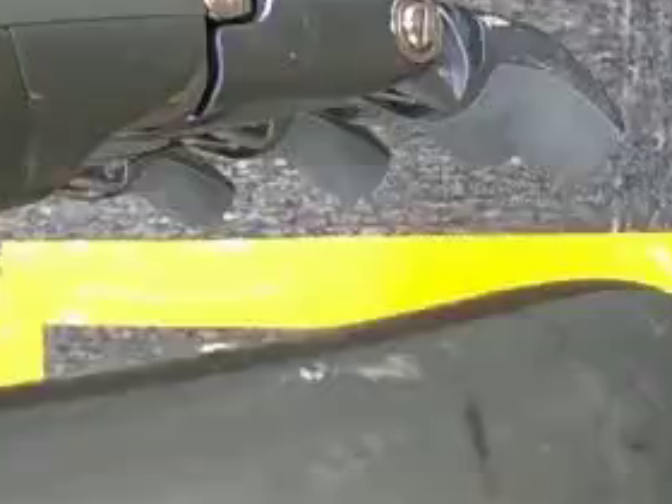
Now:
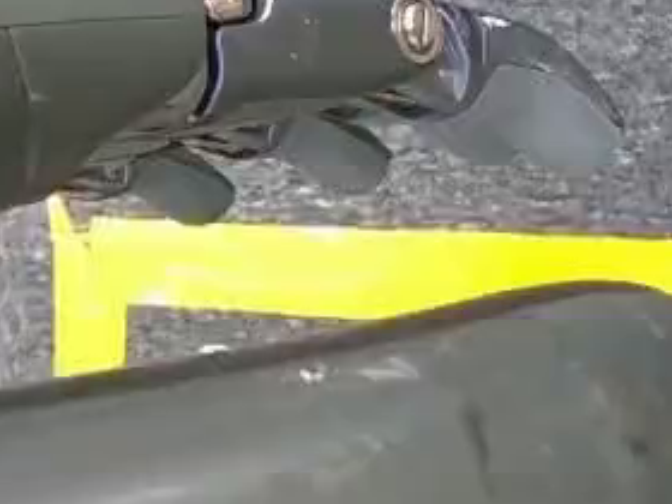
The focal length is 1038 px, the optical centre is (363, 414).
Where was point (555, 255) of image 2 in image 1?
[456, 255]
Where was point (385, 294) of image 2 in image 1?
[299, 302]
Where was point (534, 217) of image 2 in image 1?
[432, 218]
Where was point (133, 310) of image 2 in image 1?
[51, 331]
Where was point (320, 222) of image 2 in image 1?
[227, 234]
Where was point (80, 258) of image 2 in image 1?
out of view
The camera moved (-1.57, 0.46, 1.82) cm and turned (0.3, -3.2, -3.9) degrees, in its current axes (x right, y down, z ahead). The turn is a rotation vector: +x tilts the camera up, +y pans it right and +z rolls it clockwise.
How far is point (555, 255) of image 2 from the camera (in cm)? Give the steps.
Same point in image 1: (456, 255)
Lens distortion: small
With the camera's turn undone = (456, 255) rotated by (-0.3, 3.2, 3.9) degrees = (525, 268)
Disparity in x = 525 - 555 = -30 px
Pixels from centre = 525 - 363 = 162 px
Depth = (focal length * move right - pixels from centre * move ahead) / disparity = (1038 * (-1.57) - 162 * 1.82) / (-30) = (-1629.66 - 294.84) / (-30) = -1924.5 / (-30) = 64.2 cm
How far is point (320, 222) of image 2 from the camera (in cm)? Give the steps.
Same point in image 1: (227, 234)
Lens distortion: small
With the camera's turn undone = (227, 234) rotated by (-0.3, 3.2, 3.9) degrees = (298, 234)
Disparity in x = 298 - 320 = -22 px
Pixels from centre = 298 - 363 = -65 px
Depth = (focal length * move right - pixels from centre * move ahead) / disparity = (1038 * (-1.57) - (-65) * 1.82) / (-22) = (-1629.66 - (-118.3)) / (-22) = -1511.36 / (-22) = 68.7 cm
